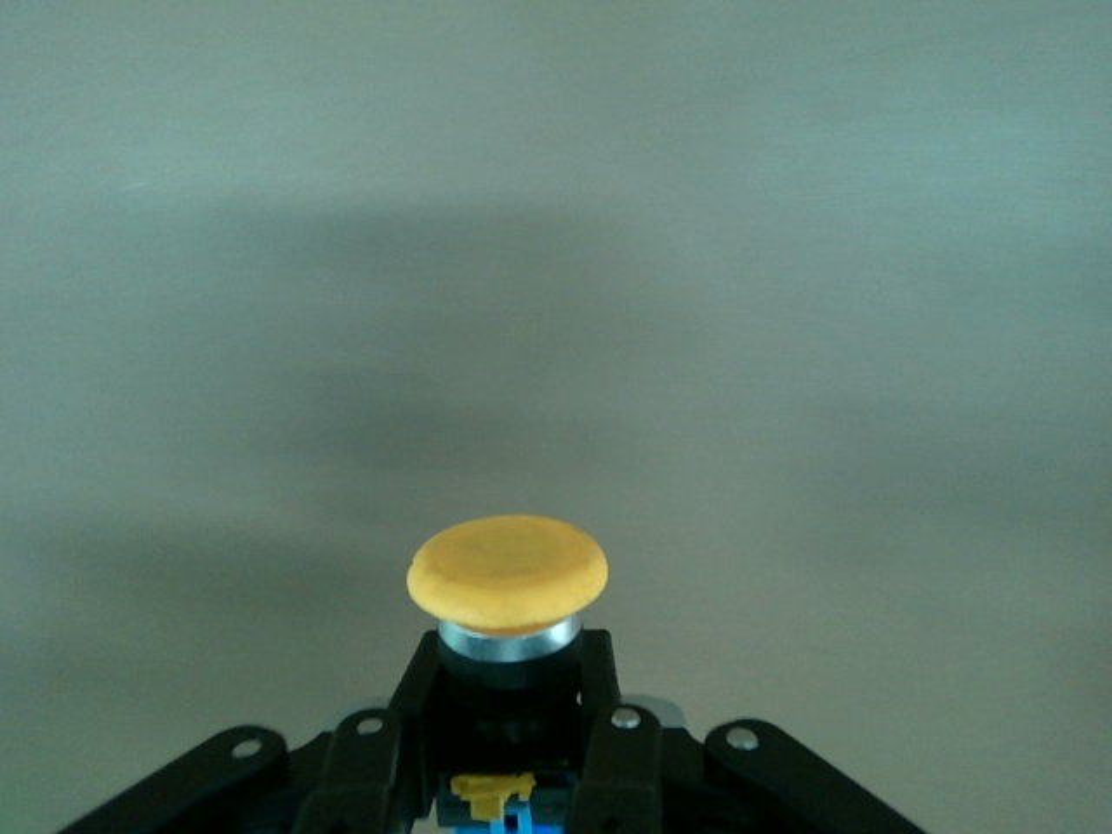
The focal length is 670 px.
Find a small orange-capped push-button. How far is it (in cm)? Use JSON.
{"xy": [499, 574], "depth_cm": 13.9}
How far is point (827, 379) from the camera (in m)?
0.316
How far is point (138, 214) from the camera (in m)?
0.334
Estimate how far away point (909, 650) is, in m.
0.352
